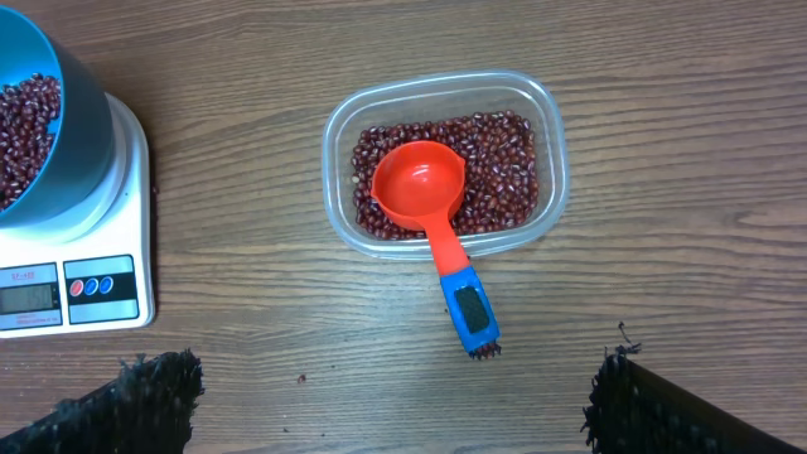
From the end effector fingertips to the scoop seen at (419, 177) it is 8.8 inches.
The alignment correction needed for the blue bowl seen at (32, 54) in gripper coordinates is 12.0 inches left and 2.4 inches up.
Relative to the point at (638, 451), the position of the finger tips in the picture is higher.
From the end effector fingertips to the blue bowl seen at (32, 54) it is 16.7 inches.
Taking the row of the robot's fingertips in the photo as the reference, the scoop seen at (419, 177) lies above it.
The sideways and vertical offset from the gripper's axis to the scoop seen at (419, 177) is 0.5 inches right and 0.9 inches down.
